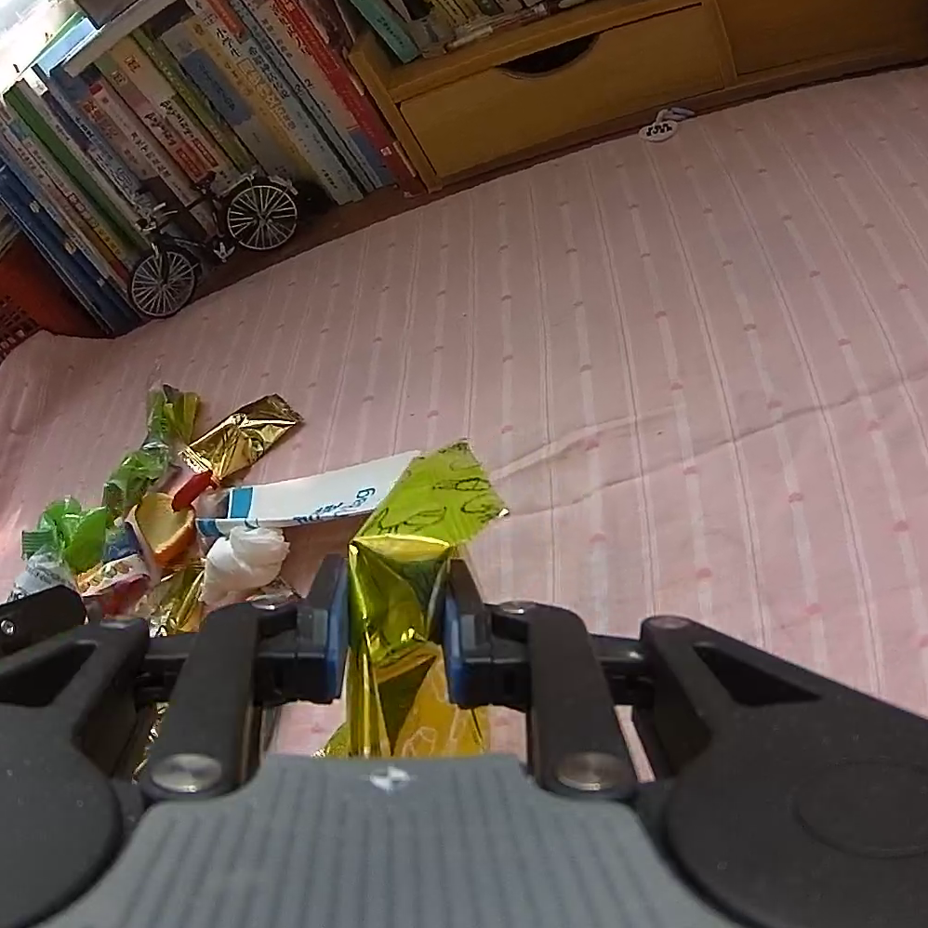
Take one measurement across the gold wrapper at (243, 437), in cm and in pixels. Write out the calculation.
True size ≈ 7.2 cm
Opposite edges: (196, 472), (288, 405)
Size in the image = √((288 - 196)² + (472 - 405)²) = 114 px
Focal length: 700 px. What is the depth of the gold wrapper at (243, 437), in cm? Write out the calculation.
Depth = focal length × true size / size in the image = 700 × 7.2 / 114 = 44.2 cm
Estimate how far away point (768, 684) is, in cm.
6.9
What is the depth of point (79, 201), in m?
0.568
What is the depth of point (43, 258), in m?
0.613
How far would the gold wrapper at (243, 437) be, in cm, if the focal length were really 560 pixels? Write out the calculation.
Depth = focal length × true size / size in the image = 560 × 7.2 / 114 = 35.4 cm
